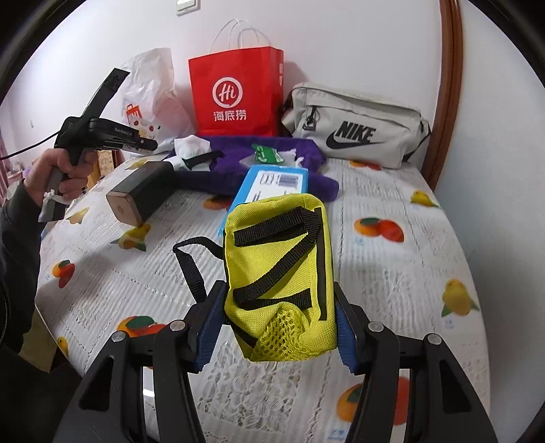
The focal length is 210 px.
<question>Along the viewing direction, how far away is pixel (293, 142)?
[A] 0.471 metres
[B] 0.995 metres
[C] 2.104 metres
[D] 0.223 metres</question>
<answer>A</answer>
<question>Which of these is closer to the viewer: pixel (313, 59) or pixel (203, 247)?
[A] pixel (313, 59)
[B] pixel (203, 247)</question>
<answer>B</answer>
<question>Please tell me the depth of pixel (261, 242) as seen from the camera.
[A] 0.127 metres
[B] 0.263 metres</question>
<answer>A</answer>
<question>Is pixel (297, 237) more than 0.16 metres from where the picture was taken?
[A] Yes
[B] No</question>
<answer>B</answer>
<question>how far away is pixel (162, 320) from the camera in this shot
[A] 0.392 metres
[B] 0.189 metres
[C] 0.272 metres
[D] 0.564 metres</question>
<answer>B</answer>
